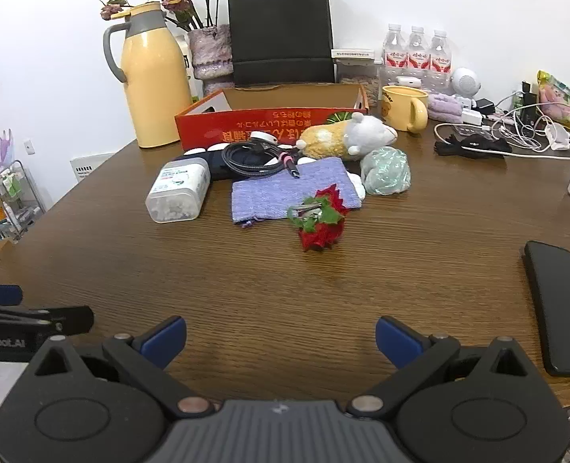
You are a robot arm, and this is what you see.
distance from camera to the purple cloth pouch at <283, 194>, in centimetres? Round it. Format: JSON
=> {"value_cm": 34}
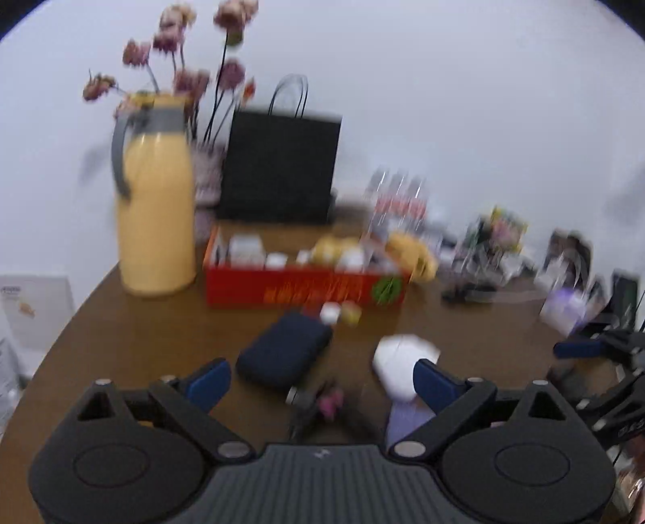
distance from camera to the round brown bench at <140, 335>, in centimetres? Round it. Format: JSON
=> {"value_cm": 34}
